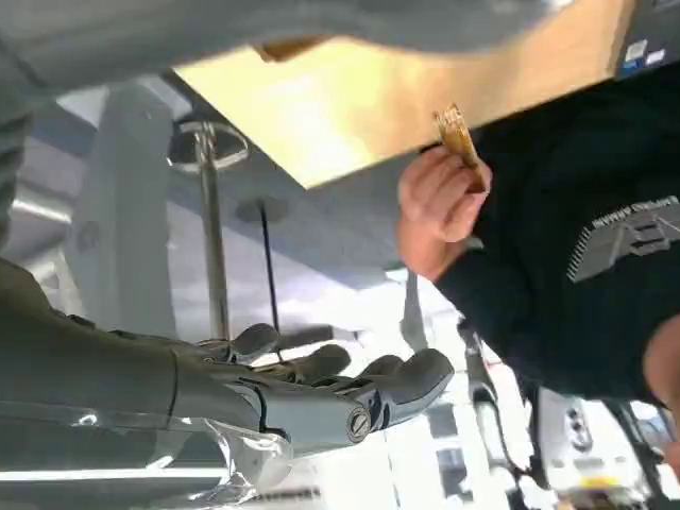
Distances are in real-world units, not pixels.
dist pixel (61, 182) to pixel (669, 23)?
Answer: 206.2 centimeters
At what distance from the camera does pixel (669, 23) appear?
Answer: 45.1 centimeters
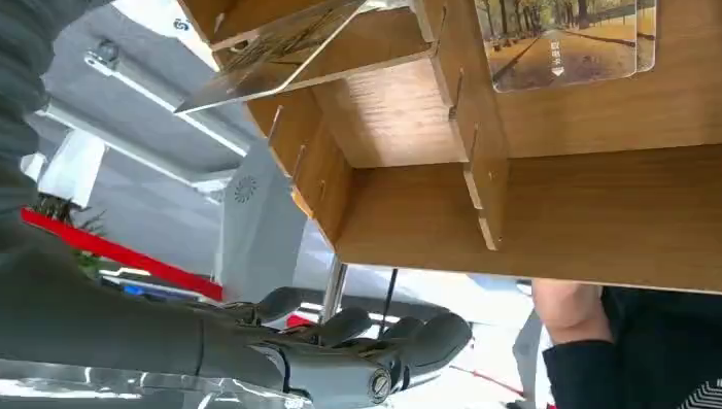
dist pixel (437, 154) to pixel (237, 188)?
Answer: 126.5 centimeters
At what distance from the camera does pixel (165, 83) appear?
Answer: 196.0 centimeters
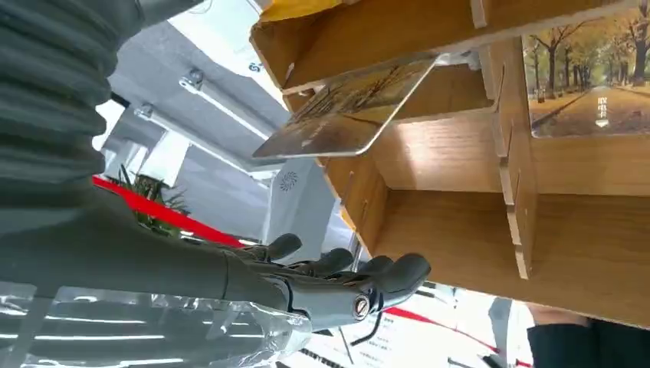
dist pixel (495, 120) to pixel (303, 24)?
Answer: 11.6 centimeters
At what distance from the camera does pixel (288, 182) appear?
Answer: 141.2 centimeters
